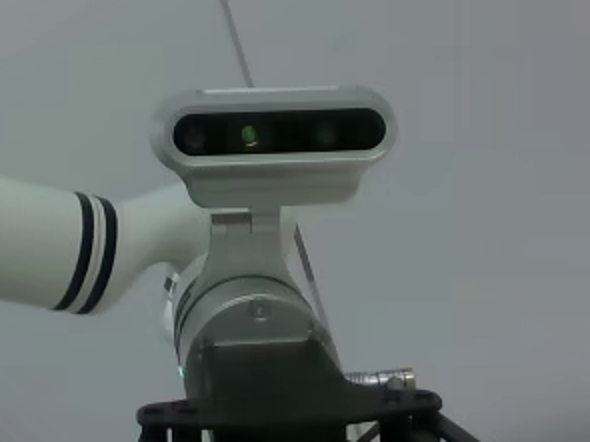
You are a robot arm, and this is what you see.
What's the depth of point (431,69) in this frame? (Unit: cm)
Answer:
I'd estimate 88.7 centimetres.
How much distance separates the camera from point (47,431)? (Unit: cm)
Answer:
I'd estimate 86.9 centimetres.
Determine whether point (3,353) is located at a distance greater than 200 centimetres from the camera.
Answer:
nope
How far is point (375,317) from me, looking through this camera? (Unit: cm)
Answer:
Approximately 89.7 centimetres.
